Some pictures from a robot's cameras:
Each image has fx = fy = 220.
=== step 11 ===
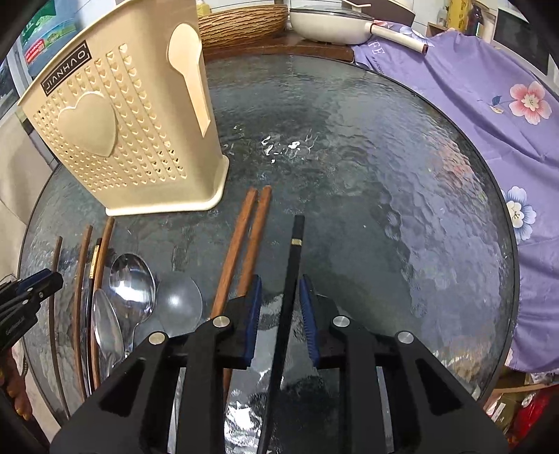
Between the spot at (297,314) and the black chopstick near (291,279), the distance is 0.023 m.
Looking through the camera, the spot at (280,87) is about 0.289 m away.
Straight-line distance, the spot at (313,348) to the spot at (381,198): 0.142 m.
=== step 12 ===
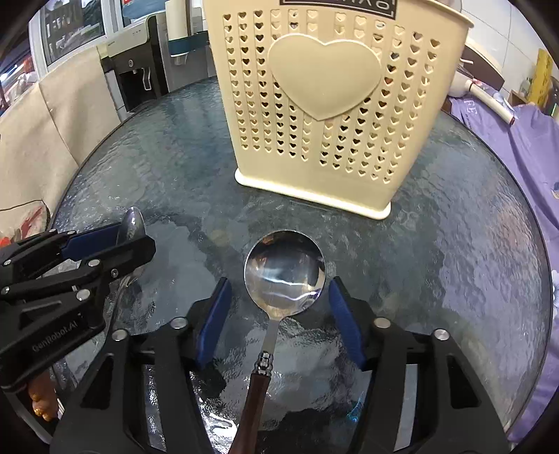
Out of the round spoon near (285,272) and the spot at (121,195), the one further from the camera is the spot at (121,195).
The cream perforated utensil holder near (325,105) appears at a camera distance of 0.104 m.
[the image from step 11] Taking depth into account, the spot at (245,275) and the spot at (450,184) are 0.224 m apart.
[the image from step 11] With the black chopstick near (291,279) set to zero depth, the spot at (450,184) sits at 0.038 m.
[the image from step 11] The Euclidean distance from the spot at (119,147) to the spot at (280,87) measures 0.269 m.
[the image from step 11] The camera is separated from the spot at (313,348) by 0.065 m.
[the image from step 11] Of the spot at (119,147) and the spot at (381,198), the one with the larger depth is the spot at (381,198).
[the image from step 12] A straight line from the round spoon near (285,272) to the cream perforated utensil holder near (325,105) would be 0.094 m long.
